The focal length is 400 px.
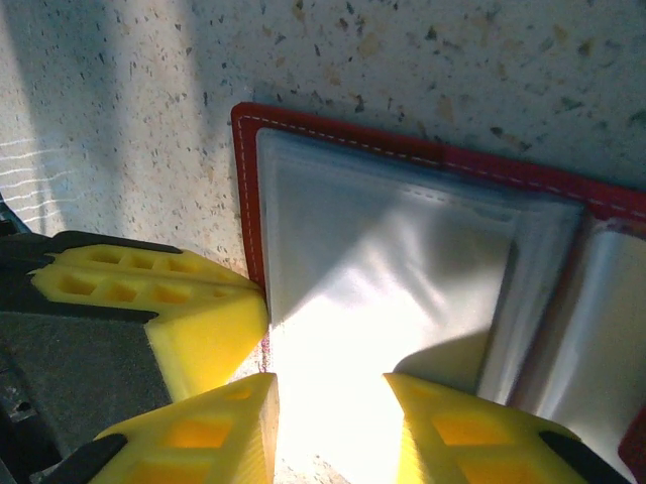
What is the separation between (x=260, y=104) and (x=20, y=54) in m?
0.216

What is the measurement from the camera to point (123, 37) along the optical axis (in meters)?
0.141

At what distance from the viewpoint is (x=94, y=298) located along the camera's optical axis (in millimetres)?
101

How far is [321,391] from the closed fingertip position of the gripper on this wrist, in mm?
35

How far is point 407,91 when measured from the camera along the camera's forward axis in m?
0.076

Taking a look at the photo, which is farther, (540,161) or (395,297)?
(395,297)

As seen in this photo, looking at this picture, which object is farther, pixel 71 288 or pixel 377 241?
pixel 71 288

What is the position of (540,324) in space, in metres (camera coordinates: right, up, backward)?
(0.039, -0.014, -0.070)

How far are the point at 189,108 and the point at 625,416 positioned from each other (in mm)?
136

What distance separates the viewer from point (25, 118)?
10.70 inches

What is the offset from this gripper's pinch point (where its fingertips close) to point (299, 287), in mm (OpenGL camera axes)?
(-8, 23, -17)

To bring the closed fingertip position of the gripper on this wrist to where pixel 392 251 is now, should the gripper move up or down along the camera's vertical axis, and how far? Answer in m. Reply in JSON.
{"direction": "up", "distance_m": 0.033}

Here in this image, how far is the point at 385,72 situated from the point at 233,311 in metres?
0.076

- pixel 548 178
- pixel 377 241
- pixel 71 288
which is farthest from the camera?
pixel 71 288

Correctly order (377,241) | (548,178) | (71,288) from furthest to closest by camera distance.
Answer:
(71,288) > (377,241) > (548,178)

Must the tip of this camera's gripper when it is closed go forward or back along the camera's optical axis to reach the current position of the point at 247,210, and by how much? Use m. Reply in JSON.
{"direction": "forward", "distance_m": 0.021}

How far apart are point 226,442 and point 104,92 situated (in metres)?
0.165

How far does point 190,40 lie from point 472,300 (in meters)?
0.106

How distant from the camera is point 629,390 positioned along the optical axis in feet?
0.213

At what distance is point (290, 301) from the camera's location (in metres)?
0.116

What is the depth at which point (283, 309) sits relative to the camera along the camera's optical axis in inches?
4.73

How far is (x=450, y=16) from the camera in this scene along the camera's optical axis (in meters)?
0.066

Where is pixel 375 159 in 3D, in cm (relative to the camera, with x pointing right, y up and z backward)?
(1.0, 1.8, -8.0)

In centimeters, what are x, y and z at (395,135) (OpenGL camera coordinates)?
(1.4, 2.2, -8.0)

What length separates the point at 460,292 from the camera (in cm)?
7.5

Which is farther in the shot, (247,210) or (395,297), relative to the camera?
(247,210)

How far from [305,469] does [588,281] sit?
0.146 meters
